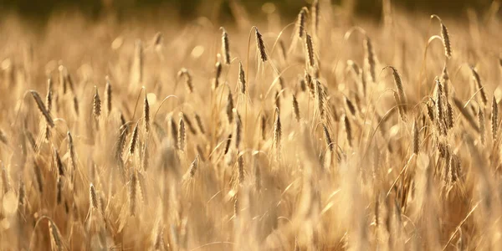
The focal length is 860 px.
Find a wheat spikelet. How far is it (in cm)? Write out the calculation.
Location: (439, 108)
Edge pixels: (436, 77), (442, 134)
Size in pixels = sqrt((442 - 436)**2 + (134 - 77)**2) = 57 px
Physical size ~ 10.0 cm
Depth = focal length * physical size / size in pixels = 860 * 10.0 / 57 = 150.9 cm
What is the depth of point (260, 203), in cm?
146.0
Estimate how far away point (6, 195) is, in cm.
156.6
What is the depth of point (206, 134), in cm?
191.3
